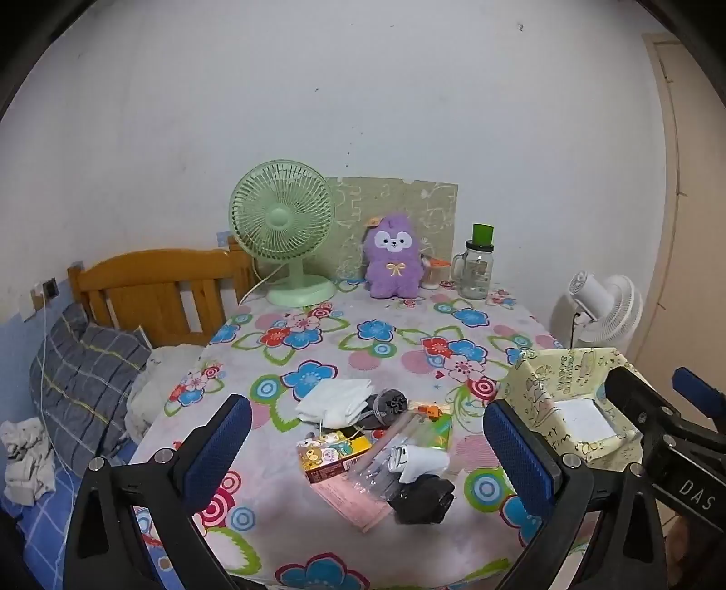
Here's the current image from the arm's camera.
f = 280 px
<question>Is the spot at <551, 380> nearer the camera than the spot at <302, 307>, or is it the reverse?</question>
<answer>The spot at <551, 380></answer>
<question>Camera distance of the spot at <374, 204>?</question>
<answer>Approx. 69.8 cm</answer>
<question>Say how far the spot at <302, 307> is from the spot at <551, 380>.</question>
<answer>Approx. 50.7 cm</answer>
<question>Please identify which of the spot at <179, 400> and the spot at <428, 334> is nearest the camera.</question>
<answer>The spot at <179, 400></answer>
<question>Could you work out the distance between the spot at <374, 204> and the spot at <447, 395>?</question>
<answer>Approx. 53.2 cm</answer>
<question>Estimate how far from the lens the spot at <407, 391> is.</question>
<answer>Approx. 37.9 cm</answer>
